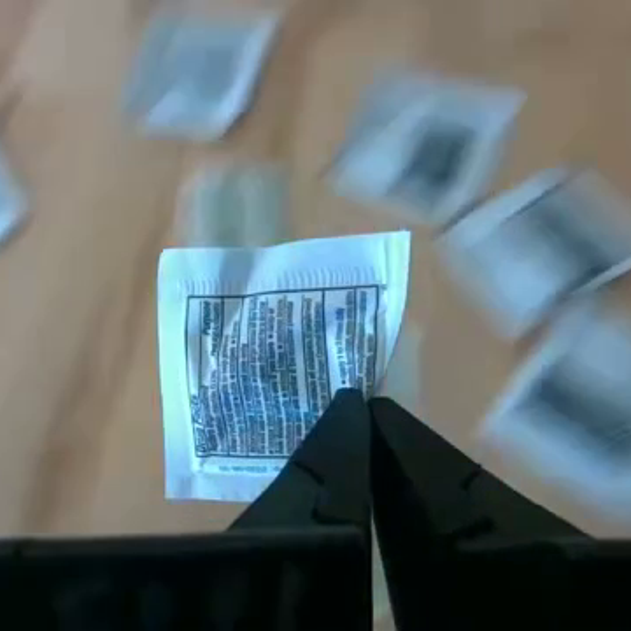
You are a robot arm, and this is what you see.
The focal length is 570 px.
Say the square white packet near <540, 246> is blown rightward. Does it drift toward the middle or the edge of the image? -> The edge
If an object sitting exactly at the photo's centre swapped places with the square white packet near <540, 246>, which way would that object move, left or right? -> Right
